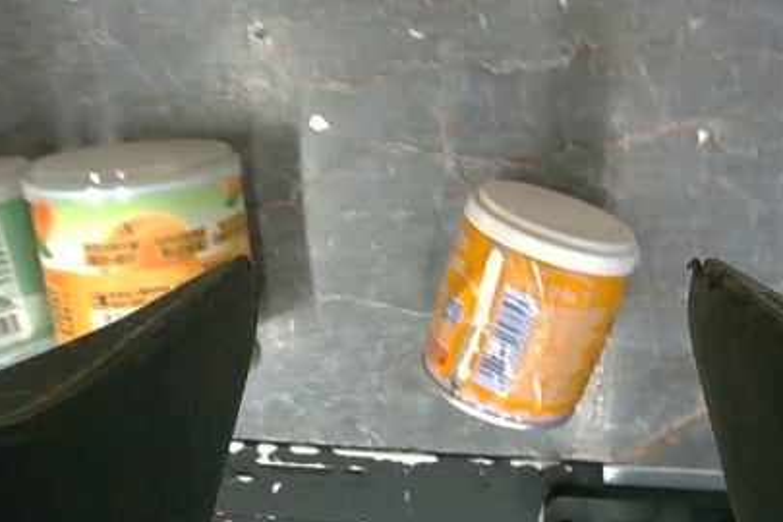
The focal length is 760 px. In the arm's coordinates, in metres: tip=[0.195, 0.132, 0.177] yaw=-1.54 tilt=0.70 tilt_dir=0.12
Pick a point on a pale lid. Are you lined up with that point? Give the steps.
Pale lid: at (550, 227)
Going straight down, the gripper lands at: (502, 164)
Offset right in the picture ~ 0.019 m
Offset up in the picture ~ -0.014 m
Picture right, in the arm's axes = (cos(yaw), sin(yaw)) = (cos(-1.54), sin(-1.54)) = (0.031, -1.000)
Picture up, in the arm's axes = (-sin(yaw), cos(yaw)) = (1.000, 0.031)
Move = offset right * picture right + offset up * picture up = 0.019 * (0.031, -1.000) + (-0.014) * (1.000, 0.031) = (-0.013, -0.019) m
Target = tip + move = (0.195, 0.132) + (-0.013, -0.019) = (0.182, 0.113) m
Length of the move = sqrt((-0.013)**2 + (-0.019)**2) = 0.023 m
Lined up (within 0.02 m)? 0.023 >= 0.02, so no
